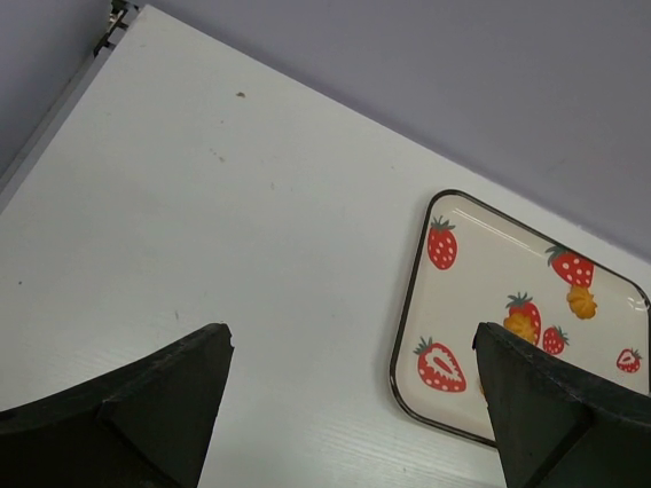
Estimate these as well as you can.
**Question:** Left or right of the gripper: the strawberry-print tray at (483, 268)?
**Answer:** right

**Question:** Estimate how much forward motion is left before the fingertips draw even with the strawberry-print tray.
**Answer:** 253 mm

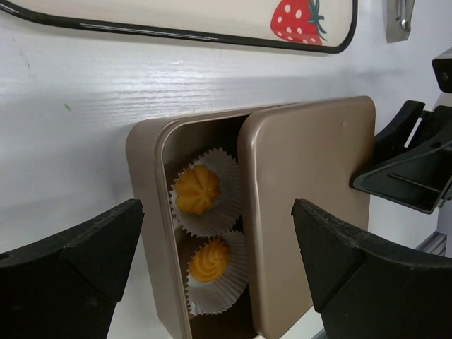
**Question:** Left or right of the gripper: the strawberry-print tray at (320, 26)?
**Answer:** right

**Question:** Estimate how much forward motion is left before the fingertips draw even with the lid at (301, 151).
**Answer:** 63 mm

